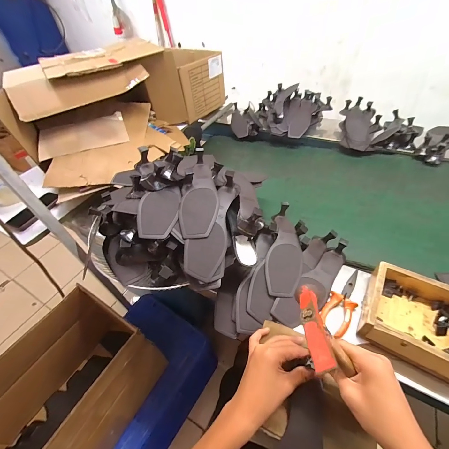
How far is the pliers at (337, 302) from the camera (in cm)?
47.7
